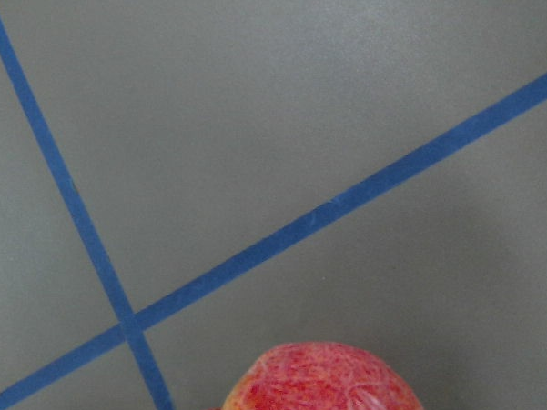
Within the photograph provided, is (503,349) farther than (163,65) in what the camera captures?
No

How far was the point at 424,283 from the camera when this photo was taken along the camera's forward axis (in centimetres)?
18.6

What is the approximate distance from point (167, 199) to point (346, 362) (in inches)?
4.83

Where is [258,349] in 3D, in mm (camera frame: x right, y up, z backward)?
(-7, -69, -200)

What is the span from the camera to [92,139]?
0.233 m

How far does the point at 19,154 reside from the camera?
0.245 meters

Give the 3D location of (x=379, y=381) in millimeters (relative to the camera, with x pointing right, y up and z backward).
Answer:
(36, -60, -142)

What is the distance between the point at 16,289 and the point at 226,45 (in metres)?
0.179

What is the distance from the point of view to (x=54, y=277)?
0.758 ft

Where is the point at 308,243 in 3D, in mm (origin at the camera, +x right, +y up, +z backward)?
(16, -18, -199)

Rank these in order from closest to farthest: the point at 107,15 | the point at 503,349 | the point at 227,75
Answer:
the point at 503,349 < the point at 227,75 < the point at 107,15

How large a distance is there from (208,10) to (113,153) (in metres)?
0.093

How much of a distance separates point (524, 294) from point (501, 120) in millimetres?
75

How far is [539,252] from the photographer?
0.176 metres

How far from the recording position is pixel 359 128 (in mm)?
198

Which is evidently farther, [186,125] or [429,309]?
[186,125]

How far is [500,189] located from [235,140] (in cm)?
12.4

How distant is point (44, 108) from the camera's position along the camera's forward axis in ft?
0.798

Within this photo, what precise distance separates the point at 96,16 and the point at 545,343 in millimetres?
278

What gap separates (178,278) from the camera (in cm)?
21.3

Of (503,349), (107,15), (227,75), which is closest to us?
(503,349)

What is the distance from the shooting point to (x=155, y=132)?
22.4cm

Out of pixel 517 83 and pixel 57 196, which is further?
pixel 57 196
